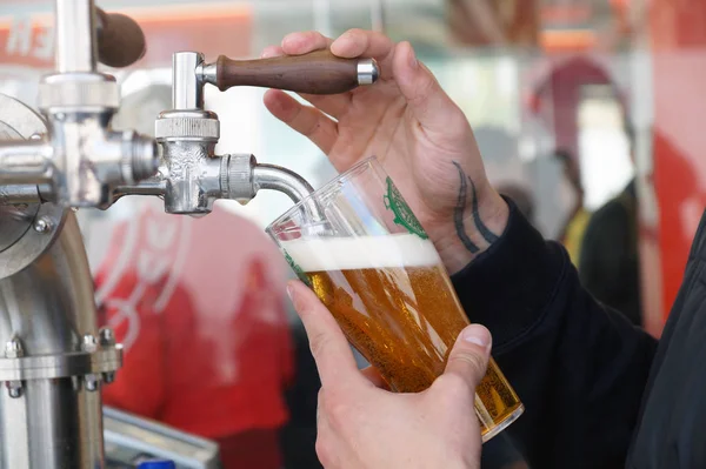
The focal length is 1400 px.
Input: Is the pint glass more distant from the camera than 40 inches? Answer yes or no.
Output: No
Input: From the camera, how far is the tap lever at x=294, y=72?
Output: 29.1 inches
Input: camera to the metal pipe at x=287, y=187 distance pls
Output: 27.6 inches
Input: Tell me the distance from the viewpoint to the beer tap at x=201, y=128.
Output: 27.2 inches
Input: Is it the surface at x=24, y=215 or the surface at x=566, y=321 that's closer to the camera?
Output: The surface at x=24, y=215
